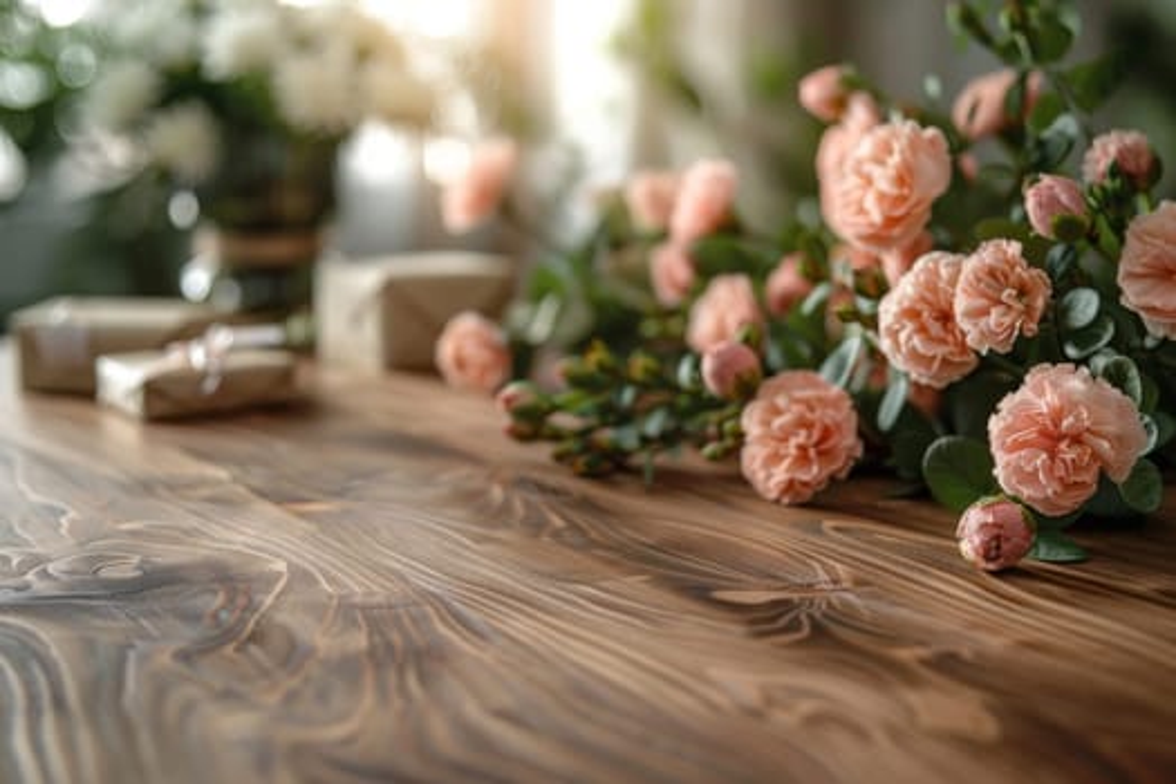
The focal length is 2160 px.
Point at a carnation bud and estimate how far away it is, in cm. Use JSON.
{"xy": [995, 534], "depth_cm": 86.6}
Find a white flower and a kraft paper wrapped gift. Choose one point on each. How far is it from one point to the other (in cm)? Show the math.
White flower: at (319, 90), depth ≈ 134.0 cm
Kraft paper wrapped gift: at (92, 334), depth ≈ 122.6 cm
Offset across the image ≈ 19.3 cm
Depth offset = 134.0 - 122.6 = 11.4 cm
Straight-line distance = √(offset across the image² + depth offset²) = √(19.3² + 11.4²) = 22.4 cm
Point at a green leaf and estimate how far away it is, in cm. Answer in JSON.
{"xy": [959, 471], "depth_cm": 92.7}
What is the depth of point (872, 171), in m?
0.95
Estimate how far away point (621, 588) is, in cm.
86.0
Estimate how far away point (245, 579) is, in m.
0.87
